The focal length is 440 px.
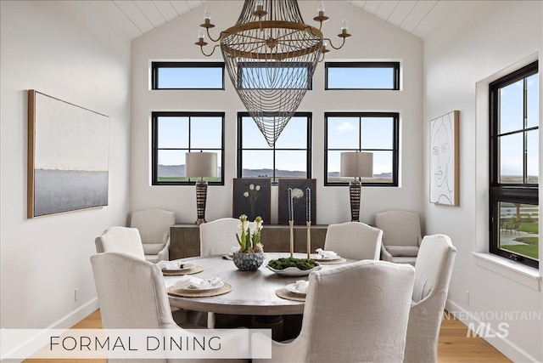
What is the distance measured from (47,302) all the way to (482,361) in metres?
3.22

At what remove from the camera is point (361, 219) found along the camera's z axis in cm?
512

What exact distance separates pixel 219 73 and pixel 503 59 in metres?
3.08

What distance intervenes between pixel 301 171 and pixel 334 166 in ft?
1.30

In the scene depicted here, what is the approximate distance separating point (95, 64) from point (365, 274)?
3543 mm

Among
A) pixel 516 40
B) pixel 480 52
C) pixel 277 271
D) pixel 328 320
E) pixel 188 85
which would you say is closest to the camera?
pixel 328 320

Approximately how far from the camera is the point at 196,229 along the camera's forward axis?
4.77 metres

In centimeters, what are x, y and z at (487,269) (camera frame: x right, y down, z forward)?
(170, 70, 350)

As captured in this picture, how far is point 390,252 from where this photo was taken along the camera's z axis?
4668 mm

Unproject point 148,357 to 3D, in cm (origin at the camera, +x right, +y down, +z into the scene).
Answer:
(-54, 77, 195)

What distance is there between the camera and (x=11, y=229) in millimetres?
2949

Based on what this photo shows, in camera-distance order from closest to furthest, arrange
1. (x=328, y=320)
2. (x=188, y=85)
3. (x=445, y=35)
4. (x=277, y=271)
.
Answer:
(x=328, y=320) < (x=277, y=271) < (x=445, y=35) < (x=188, y=85)

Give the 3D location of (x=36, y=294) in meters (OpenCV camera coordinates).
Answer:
(-1.73, 0.83, 3.27)

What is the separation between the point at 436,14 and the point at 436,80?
0.65 m

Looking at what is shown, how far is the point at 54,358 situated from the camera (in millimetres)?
3139

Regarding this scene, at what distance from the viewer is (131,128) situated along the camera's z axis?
5.16 meters

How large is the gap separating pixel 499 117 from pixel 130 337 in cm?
316

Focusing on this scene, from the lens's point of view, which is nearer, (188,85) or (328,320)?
(328,320)

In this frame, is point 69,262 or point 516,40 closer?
point 516,40

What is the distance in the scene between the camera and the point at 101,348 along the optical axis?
3.33 metres

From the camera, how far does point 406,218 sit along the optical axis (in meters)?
4.93

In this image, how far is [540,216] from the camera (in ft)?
9.18

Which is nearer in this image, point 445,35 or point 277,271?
point 277,271
